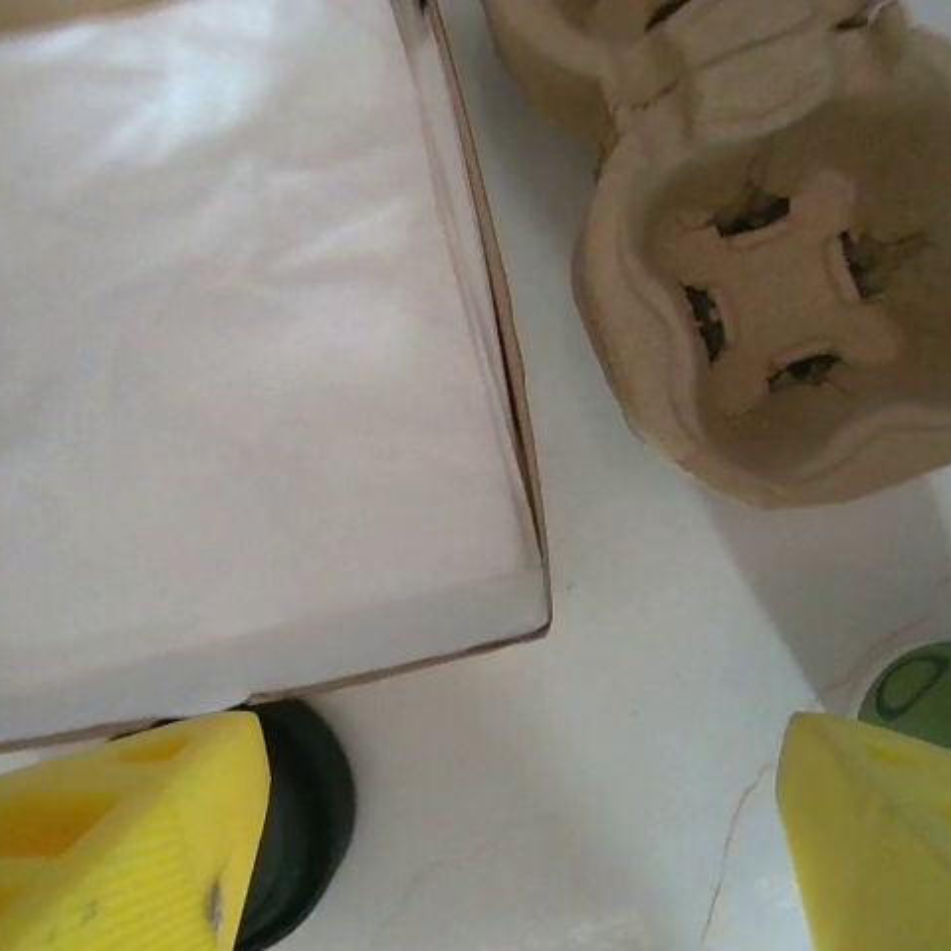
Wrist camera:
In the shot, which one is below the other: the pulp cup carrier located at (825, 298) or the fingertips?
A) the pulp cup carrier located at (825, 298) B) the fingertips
B
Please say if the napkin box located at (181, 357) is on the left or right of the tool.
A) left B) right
A
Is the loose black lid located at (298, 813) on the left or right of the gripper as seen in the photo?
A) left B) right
A
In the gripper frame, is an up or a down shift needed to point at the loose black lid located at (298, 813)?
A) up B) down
B
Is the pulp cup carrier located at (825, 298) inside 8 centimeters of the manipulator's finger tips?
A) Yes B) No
B
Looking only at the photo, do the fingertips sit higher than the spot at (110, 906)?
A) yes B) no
A
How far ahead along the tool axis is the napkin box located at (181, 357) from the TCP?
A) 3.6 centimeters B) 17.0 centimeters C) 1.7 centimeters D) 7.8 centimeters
B
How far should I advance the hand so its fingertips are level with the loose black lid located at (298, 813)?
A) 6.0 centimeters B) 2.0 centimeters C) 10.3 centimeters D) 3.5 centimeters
C
